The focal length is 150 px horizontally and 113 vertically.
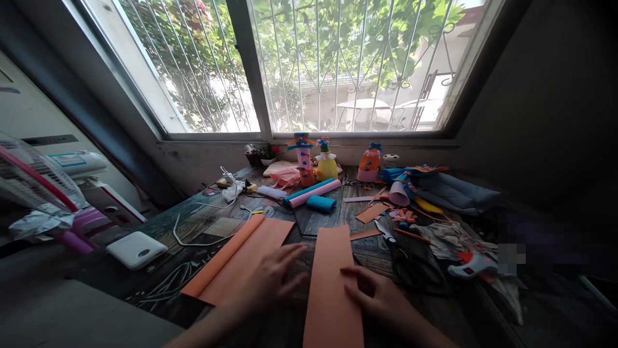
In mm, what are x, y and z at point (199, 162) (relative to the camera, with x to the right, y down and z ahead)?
(-929, -107, 1286)

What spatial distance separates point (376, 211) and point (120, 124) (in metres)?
1.90

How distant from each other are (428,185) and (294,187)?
1.741 feet

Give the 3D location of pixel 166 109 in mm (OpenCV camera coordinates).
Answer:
(-1134, -667, 1205)

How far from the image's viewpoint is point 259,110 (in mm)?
815

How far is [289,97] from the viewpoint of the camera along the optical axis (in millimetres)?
3490

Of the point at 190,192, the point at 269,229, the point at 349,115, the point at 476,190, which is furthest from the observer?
the point at 349,115

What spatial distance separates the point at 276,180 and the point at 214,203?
26.7 centimetres

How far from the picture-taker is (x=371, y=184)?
25.79 inches

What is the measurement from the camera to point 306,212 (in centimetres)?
50.1

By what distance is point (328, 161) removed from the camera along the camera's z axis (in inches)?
25.68

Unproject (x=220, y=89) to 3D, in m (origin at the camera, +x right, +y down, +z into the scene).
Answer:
(-1.375, -1.724, 2.358)

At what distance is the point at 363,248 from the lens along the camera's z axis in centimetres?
36.9

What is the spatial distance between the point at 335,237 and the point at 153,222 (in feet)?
2.00

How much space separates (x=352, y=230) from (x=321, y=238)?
0.11 metres

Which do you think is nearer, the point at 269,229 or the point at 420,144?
the point at 269,229

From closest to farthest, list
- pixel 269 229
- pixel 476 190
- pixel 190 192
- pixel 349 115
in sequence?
pixel 269 229 < pixel 476 190 < pixel 190 192 < pixel 349 115

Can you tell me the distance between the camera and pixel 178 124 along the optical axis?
1321 millimetres

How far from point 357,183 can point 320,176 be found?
0.17m

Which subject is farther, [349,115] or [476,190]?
[349,115]

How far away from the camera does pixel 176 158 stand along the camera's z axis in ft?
4.29

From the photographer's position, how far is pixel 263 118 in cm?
83.6
